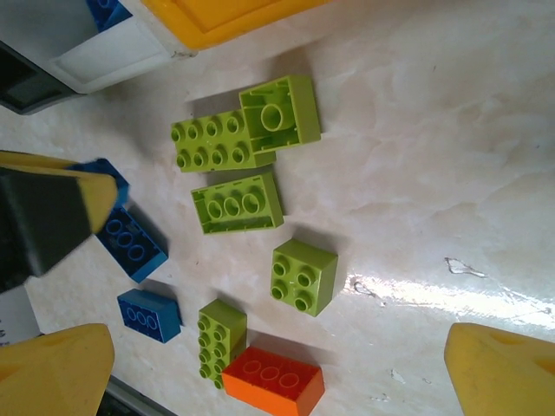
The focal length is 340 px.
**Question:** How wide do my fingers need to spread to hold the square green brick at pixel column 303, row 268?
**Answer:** About 3.7 cm.

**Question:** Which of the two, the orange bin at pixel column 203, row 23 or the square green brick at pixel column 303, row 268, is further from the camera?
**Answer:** The square green brick.

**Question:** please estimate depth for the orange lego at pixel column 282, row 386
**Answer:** About 21.5 cm.

